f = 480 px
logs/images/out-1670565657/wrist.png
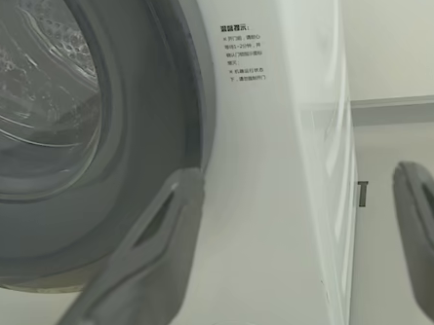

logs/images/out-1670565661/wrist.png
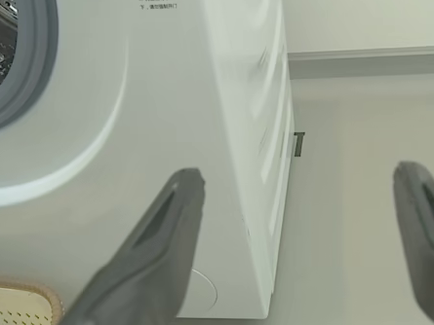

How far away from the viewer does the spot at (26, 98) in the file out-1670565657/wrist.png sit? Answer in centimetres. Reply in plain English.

That's 49 centimeters.

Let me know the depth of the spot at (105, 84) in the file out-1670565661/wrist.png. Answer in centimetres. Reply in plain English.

The spot at (105, 84) in the file out-1670565661/wrist.png sits about 43 centimeters away.

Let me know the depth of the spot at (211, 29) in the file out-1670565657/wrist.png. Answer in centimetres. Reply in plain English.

35 centimeters or so.

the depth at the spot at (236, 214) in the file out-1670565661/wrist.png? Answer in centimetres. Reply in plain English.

About 48 centimeters from the camera.

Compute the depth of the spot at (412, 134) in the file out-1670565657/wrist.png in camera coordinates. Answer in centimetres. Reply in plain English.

100 centimeters from the camera.

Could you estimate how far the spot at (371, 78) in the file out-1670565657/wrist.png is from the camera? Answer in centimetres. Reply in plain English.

Its depth is about 99 centimeters.

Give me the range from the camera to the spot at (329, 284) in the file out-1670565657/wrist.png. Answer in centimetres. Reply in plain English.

The spot at (329, 284) in the file out-1670565657/wrist.png sits about 48 centimeters away.

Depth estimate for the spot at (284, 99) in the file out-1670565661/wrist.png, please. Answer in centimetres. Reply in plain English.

About 75 centimeters from the camera.

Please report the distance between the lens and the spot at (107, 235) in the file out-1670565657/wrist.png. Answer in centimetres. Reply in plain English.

Looks like 46 centimeters.

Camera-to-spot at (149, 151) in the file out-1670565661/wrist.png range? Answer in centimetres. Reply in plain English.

45 centimeters or so.

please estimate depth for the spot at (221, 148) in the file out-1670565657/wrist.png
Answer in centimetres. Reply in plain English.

Depth: 41 centimeters.

